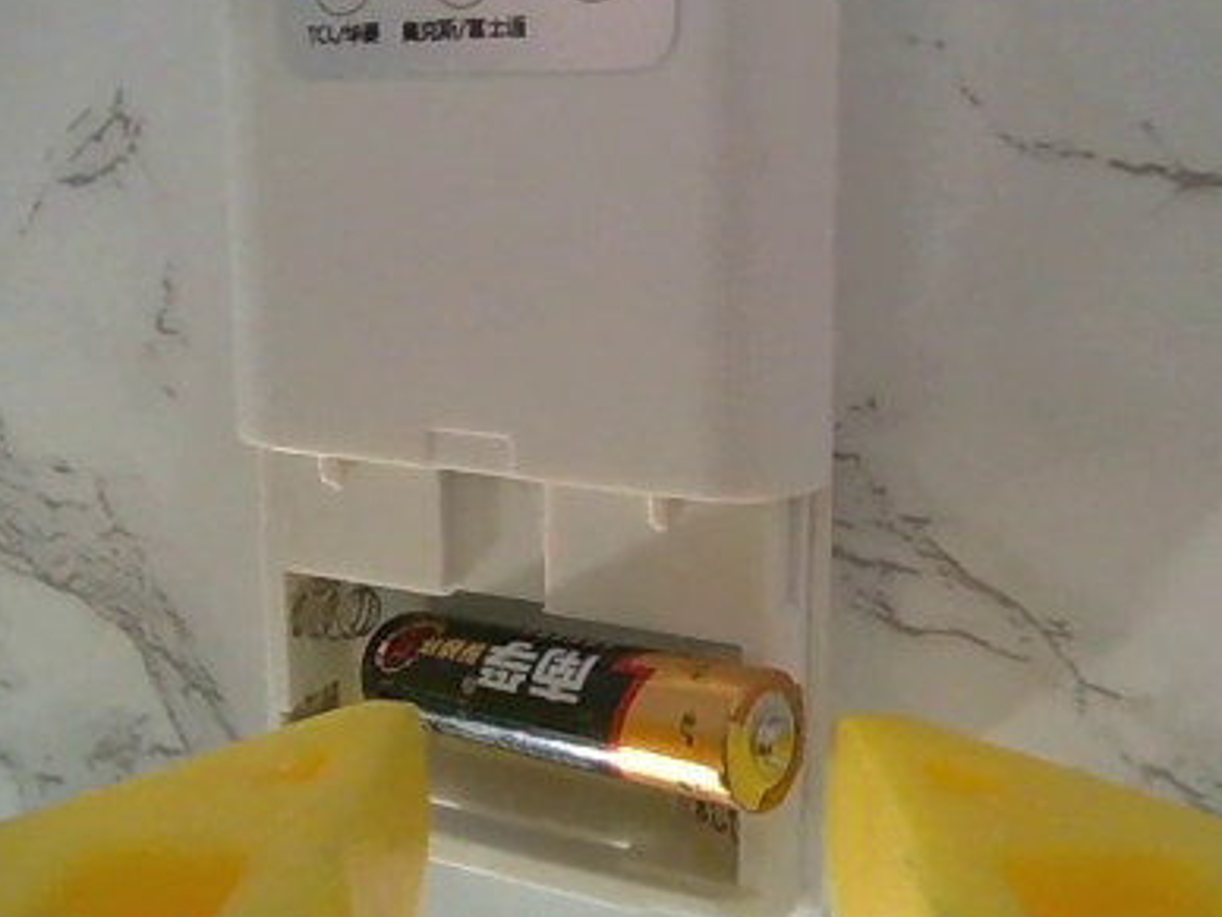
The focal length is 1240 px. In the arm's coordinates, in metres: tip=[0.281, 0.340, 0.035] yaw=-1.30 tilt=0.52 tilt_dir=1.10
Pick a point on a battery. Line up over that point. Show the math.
Battery: at (700, 729)
Spot straight below the gripper: (645, 749)
Error right in the image: about 0.005 m
Error up in the image: about 0.003 m
Image right, in the arm's axes = (cos(yaw), sin(yaw)) = (cos(-1.30), sin(-1.30)) = (0.267, -0.964)
Image up, in the arm's axes = (-sin(yaw), cos(yaw)) = (0.964, 0.267)
Move = error right * image right + error up * image up = 0.005 * (0.267, -0.964) + 0.003 * (0.964, 0.267) = (0.004, -0.004) m
Goal = tip + move = (0.281, 0.340) + (0.004, -0.004) = (0.285, 0.336) m
Distance to move = sqrt(0.004^2 + (-0.004)^2) = 0.006 m
Lined up to begin with (within 0.02 m)? 0.006 < 0.02, so yes
